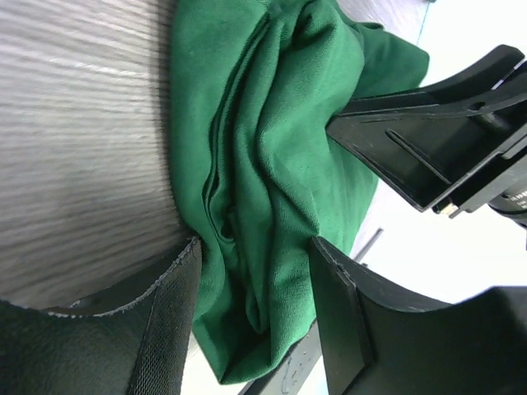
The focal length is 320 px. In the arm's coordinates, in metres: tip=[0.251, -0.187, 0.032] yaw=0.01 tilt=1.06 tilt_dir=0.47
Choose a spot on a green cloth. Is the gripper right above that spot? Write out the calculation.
Green cloth: at (264, 70)
Spot straight below the gripper: (257, 238)
Error right in the picture ≈ 0.012 m
Error up in the picture ≈ 0.071 m
Picture right, in the arm's axes = (cos(yaw), sin(yaw)) = (cos(0.01), sin(0.01)) = (1.000, 0.010)
Picture up, in the arm's axes = (-sin(yaw), cos(yaw)) = (-0.010, 1.000)
Move = error right × picture right + error up × picture up = 0.012 × (1.000, 0.010) + 0.071 × (-0.010, 1.000) = (0.011, 0.071) m
Goal = tip + move = (0.251, -0.187) + (0.011, 0.071) = (0.262, -0.116) m
Length of the move = √(0.011² + 0.071²) = 0.072 m
Lined up (within 0.02 m)? 0.072 ≥ 0.02, so no
